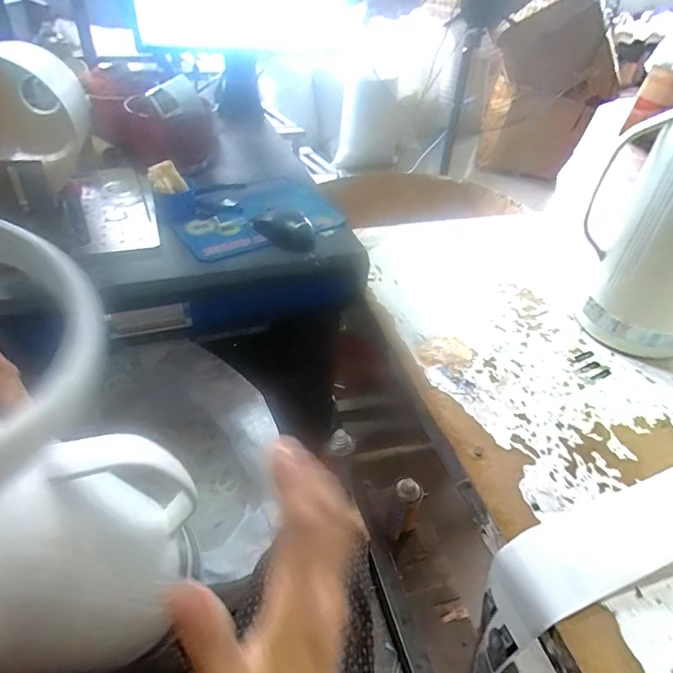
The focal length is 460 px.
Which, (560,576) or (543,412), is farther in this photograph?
(543,412)

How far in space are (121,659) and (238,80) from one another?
1034 millimetres

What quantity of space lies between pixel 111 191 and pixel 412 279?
0.511 meters

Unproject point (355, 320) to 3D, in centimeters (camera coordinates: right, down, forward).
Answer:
(4.7, -4.0, 113.5)

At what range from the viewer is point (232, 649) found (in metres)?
0.197

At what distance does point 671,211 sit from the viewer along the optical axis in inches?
21.41

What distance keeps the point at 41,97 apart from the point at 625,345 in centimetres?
95.1

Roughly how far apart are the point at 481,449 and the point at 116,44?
275.2cm

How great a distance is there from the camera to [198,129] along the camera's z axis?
0.918m

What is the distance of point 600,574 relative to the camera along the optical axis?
15.90 inches

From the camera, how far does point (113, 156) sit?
867 mm

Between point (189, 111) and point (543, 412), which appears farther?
point (189, 111)

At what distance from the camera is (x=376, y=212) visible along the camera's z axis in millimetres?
1398

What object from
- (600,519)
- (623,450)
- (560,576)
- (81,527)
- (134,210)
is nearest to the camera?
(81,527)

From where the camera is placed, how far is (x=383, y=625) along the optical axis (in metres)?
0.857

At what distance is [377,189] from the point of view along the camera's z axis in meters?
1.422

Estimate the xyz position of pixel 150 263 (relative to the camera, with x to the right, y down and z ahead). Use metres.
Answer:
(-0.259, -0.102, 0.641)

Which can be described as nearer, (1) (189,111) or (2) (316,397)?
(1) (189,111)

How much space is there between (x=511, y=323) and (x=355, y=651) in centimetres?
47.9

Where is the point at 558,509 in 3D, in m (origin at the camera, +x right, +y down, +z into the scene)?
(0.220, 0.172, 0.457)

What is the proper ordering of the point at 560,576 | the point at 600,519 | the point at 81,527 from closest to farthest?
the point at 81,527 < the point at 560,576 < the point at 600,519

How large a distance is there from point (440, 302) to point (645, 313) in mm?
277

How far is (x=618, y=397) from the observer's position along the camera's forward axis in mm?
588
